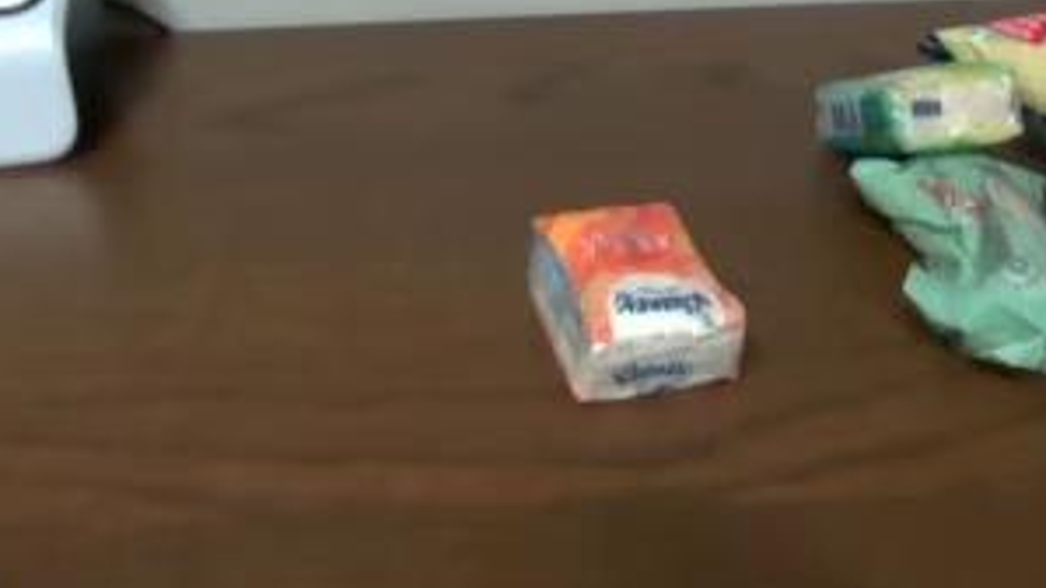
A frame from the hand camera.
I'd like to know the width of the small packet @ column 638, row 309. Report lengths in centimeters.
6.1 cm
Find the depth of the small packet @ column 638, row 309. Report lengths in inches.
13.9 in
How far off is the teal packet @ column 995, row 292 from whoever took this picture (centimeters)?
36.2 cm
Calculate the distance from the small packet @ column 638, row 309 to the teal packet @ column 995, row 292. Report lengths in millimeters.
116 mm
